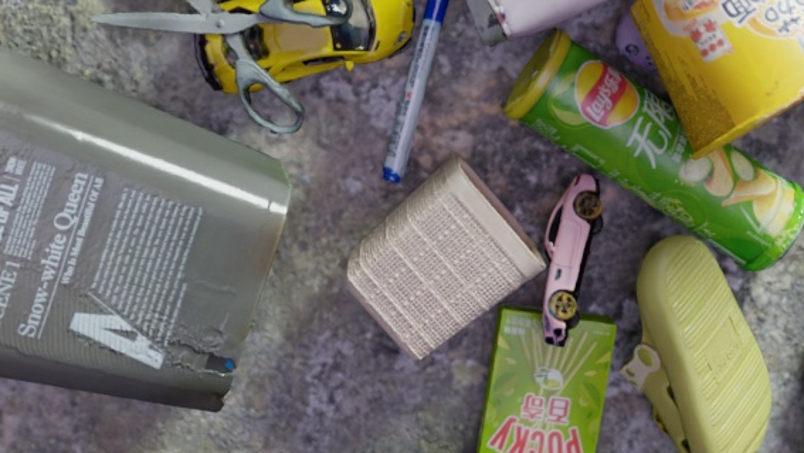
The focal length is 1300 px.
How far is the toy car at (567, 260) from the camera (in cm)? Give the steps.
Opposite edges: (587, 173), (545, 341)
True size ≈ 12.2 cm
Apparent size = √((587 − 545)² + (341 − 173)²) = 173 px
Distance = focal length × true size / apparent size = 1300 × 12.2 / 173 = 91.7 cm
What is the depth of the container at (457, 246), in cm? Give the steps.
Opposite edges: (374, 319), (505, 207)
True size ≈ 11.9 cm
Apparent size = √((505 − 374)² + (319 − 207)²) = 172 px
Distance = focal length × true size / apparent size = 1300 × 11.9 / 172 = 89.9 cm
